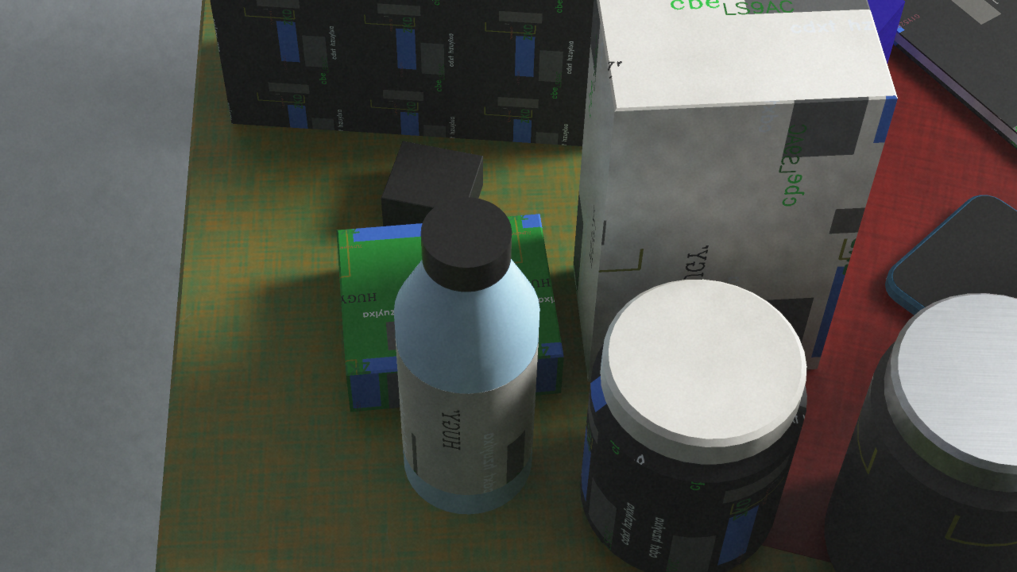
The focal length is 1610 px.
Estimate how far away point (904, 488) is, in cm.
53.5
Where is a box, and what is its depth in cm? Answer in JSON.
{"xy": [728, 153], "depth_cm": 55.8}
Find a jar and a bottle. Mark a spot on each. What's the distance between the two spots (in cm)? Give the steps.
Jar: pixel (691, 427), depth ≈ 53.8 cm
Bottle: pixel (467, 361), depth ≈ 54.7 cm
Difference across the image ≈ 7.8 cm
Depth difference = 54.7 - 53.8 = 0.9 cm
Straight-line distance = sqrt(difference across the image^2 + depth difference^2) = sqrt(7.8^2 + 0.9^2) = 7.9 cm
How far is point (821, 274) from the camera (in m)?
0.62
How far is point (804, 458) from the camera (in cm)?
64.4
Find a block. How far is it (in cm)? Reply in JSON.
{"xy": [428, 182], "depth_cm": 70.4}
